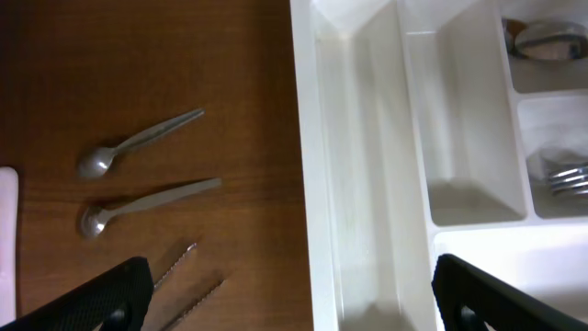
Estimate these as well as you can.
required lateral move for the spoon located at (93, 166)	Left
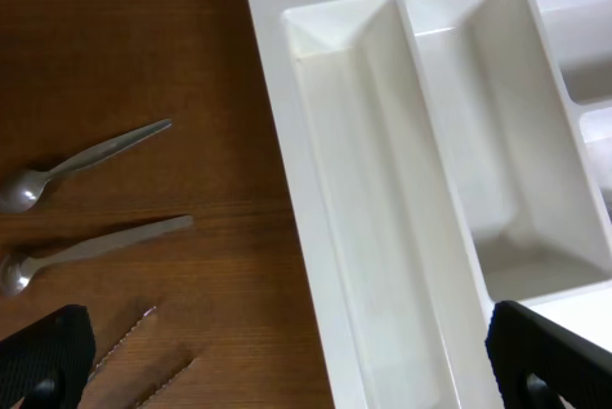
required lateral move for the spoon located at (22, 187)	Left
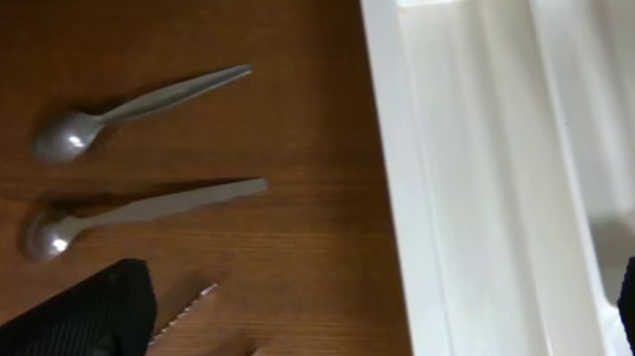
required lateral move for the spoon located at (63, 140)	Left
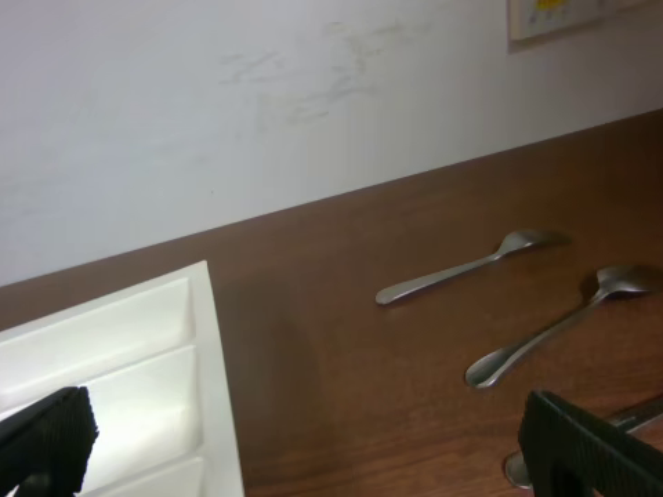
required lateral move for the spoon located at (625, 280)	Right
